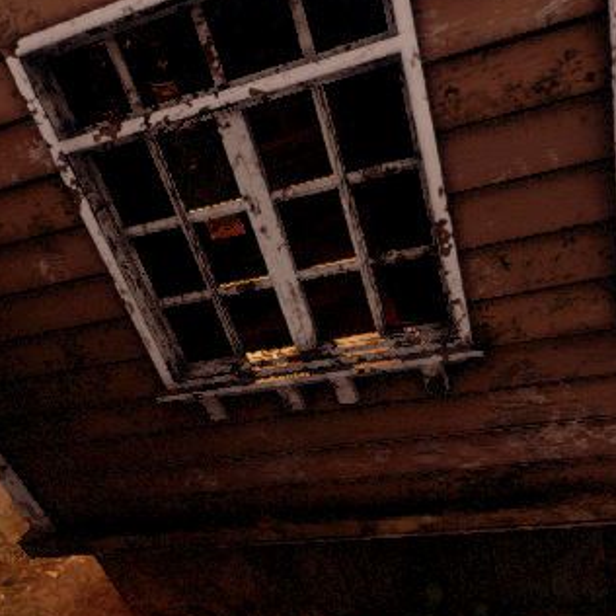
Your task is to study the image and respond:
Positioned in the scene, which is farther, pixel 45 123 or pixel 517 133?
pixel 45 123

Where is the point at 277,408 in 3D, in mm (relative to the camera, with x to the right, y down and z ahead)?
(-137, 486, 2883)

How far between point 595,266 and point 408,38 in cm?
102

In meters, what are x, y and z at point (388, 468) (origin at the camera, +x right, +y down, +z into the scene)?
(0.39, 0.79, 2.91)

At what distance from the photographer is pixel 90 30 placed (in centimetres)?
231

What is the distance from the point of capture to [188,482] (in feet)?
10.6

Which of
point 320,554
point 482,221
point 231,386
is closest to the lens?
point 482,221

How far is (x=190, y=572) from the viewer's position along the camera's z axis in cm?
378

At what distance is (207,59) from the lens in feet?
7.63

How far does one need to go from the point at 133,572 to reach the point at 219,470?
1.33 m

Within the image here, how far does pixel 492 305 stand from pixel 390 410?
0.67 metres

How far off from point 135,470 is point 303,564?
3.70 ft

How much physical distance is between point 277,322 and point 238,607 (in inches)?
95.5

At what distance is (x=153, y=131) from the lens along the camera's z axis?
2.46 metres

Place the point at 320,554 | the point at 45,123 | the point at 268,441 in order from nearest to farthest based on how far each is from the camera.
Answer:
the point at 45,123, the point at 268,441, the point at 320,554

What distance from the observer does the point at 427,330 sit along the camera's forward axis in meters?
2.58

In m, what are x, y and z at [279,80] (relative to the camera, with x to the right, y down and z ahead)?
(-0.09, -0.73, 2.21)

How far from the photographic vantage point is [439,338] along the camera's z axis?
2.53 metres

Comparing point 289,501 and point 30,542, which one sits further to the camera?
point 30,542

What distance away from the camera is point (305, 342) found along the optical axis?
108 inches

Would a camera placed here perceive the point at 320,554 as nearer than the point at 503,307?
No

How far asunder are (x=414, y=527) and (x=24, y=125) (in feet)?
7.90

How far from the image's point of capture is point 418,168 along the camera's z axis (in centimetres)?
231
